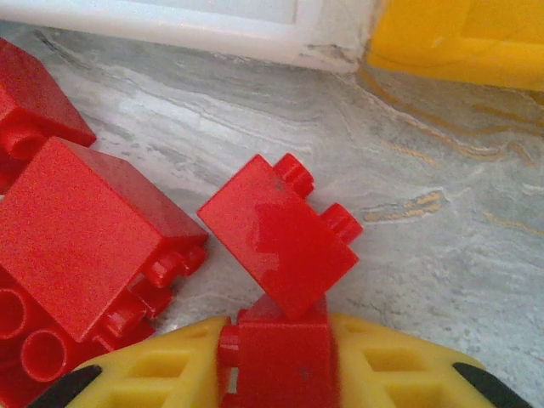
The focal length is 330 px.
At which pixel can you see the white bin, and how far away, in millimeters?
(171, 20), 76 millimeters

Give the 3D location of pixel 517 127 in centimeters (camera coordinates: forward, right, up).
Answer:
(9.4, 7.0, 2.2)

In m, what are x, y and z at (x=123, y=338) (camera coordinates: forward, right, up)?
(0.087, -0.040, -0.036)

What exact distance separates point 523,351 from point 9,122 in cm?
14.8

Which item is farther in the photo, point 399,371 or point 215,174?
point 215,174

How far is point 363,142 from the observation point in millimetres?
100

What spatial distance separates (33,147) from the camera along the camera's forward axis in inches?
3.51

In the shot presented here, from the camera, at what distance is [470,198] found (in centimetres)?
9.5

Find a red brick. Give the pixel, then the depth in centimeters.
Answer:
(276, 344), 6.8 centimeters

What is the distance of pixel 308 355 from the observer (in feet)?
0.22

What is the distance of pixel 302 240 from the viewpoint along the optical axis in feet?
0.23

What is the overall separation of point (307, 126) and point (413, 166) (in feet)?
0.11

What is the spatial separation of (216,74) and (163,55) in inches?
0.79

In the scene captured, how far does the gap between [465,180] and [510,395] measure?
5.9 centimetres

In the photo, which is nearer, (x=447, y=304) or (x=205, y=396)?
(x=205, y=396)

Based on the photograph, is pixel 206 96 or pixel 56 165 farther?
pixel 206 96

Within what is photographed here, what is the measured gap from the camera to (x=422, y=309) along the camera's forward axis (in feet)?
0.31

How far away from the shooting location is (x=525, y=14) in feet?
0.19

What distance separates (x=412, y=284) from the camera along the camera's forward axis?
0.312 ft
